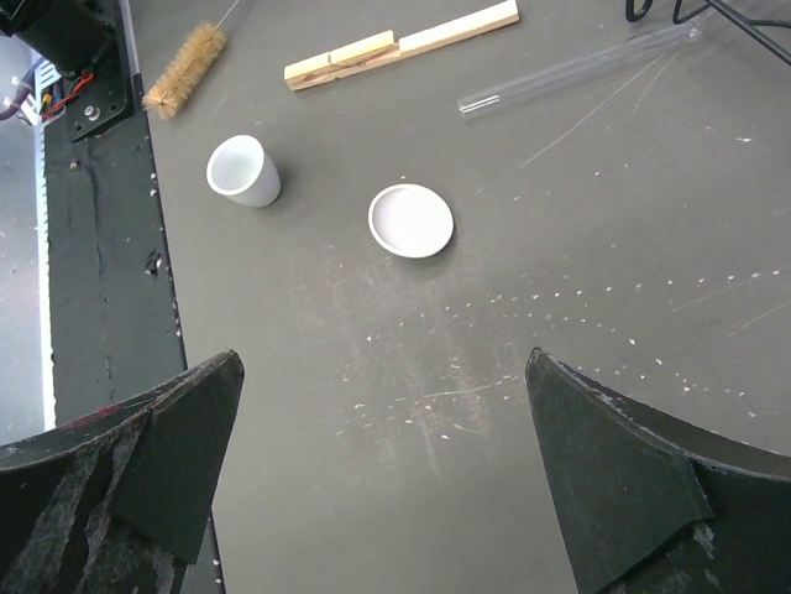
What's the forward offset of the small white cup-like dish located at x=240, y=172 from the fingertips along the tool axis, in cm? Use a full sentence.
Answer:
Counting only the direction the gripper points, the small white cup-like dish located at x=240, y=172 is ahead of the jaw tips by 21 centimetres.
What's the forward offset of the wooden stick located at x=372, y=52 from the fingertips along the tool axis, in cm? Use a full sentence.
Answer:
Counting only the direction the gripper points, the wooden stick located at x=372, y=52 is ahead of the jaw tips by 28 centimetres.
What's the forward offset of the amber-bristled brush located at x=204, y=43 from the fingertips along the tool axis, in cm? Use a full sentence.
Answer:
Counting only the direction the gripper points, the amber-bristled brush located at x=204, y=43 is ahead of the jaw tips by 35 centimetres.
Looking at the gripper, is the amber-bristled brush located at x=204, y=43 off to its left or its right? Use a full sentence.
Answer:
From the hand's current position, the amber-bristled brush located at x=204, y=43 is to the left.
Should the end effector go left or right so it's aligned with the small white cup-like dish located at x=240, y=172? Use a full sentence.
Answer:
With the gripper as reference, the small white cup-like dish located at x=240, y=172 sits to the left.
